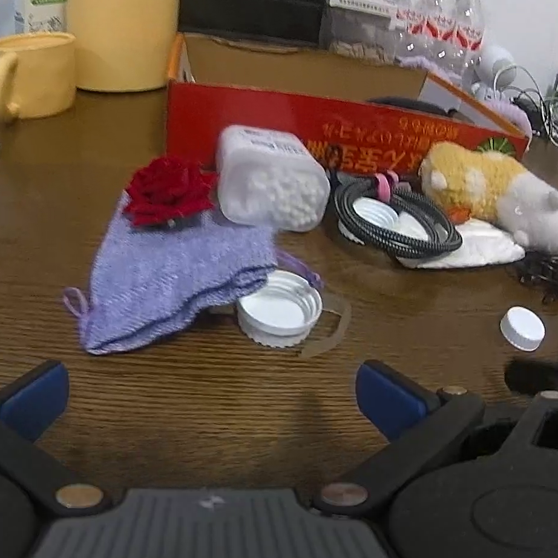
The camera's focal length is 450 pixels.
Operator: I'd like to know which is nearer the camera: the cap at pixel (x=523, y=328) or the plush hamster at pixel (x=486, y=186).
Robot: In this photo, of the cap at pixel (x=523, y=328) and the plush hamster at pixel (x=486, y=186), the one closer to the camera is the cap.
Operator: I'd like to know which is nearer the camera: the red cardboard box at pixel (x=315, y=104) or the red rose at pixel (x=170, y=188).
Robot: In this photo, of the red cardboard box at pixel (x=315, y=104) and the red rose at pixel (x=170, y=188), the one closer to the camera is the red rose.
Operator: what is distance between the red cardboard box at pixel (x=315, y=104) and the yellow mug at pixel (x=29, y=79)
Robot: As the crow flies, the red cardboard box at pixel (x=315, y=104) to the yellow mug at pixel (x=29, y=79) is 27.7 cm.
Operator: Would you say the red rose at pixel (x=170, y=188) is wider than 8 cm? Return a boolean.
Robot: False
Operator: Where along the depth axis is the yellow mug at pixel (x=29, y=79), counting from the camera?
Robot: The distance between the lens and the yellow mug at pixel (x=29, y=79) is 39.9 cm.
